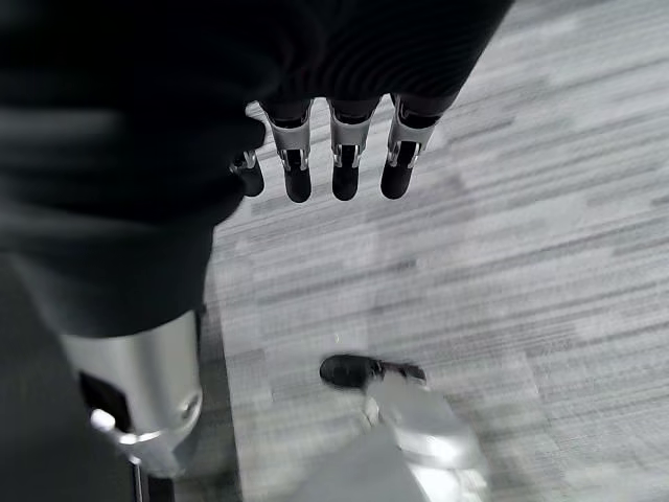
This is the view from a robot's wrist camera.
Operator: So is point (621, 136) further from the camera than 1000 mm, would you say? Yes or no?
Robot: No.
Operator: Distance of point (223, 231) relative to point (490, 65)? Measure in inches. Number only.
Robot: 25.5
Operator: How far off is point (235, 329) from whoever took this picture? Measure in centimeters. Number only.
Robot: 66.3
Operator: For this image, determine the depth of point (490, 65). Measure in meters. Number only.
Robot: 0.668
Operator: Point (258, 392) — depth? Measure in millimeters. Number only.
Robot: 631
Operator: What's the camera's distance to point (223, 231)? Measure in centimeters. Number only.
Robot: 71.0
